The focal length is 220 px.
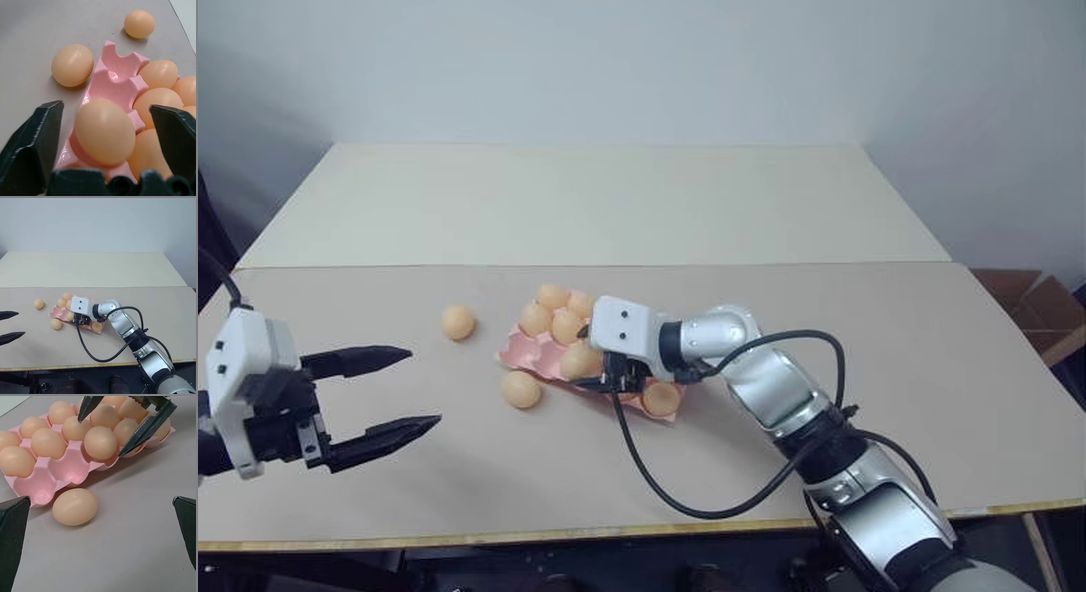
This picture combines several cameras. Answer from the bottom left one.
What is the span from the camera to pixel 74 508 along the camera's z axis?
0.21m

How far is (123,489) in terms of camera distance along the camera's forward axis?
266mm

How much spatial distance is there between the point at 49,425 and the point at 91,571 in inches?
8.13

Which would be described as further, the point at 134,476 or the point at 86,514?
the point at 134,476

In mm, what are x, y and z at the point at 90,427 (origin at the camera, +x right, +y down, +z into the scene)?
(-10, -87, 282)

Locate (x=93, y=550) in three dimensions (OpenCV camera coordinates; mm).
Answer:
(-4, 56, 218)

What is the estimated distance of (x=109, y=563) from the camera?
210mm

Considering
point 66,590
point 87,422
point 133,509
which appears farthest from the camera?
point 87,422

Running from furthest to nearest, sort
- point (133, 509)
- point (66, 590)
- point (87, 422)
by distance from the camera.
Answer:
point (87, 422), point (133, 509), point (66, 590)

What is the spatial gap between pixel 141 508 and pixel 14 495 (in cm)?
15.2

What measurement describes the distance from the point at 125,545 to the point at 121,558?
0.01 metres

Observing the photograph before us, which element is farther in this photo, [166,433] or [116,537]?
[166,433]

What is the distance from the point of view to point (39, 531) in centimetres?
22.9

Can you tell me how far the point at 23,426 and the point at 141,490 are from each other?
171 mm

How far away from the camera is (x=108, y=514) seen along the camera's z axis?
0.24m

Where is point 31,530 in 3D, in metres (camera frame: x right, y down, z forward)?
(-0.072, 0.039, 0.230)

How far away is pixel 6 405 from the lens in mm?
378

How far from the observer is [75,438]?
0.27 m

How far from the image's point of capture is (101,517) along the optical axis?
0.24 m

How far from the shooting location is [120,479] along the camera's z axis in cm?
27.6

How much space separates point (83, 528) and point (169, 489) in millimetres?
116

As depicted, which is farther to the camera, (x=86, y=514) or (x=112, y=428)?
(x=112, y=428)

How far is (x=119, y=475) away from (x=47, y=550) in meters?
0.13
